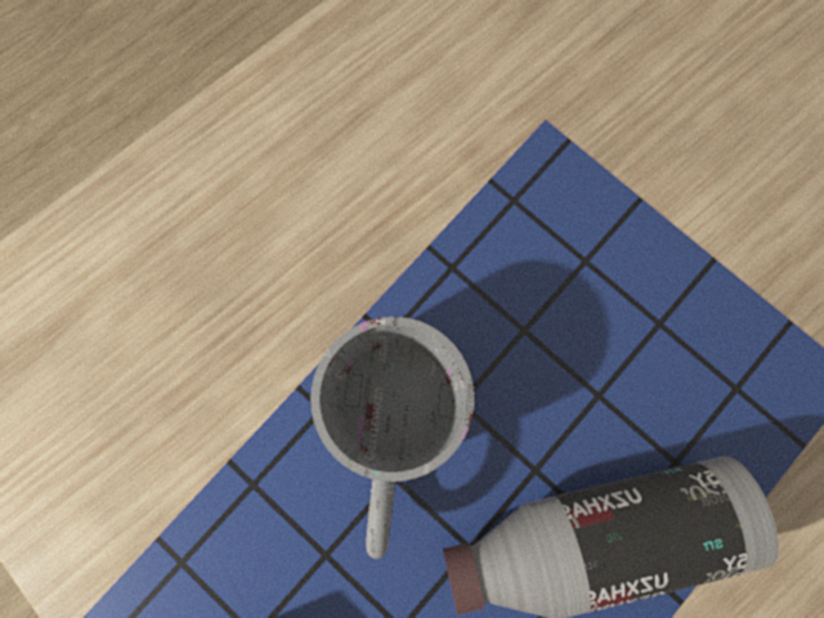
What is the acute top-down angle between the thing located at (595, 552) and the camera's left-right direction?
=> 13 deg
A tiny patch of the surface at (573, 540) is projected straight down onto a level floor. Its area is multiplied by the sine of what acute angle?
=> 66 deg
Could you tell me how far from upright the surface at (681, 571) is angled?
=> 61 deg
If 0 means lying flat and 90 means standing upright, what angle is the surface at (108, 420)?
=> 0 deg
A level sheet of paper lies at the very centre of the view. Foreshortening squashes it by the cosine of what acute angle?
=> 10 deg
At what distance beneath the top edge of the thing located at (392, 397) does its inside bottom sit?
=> 2 in
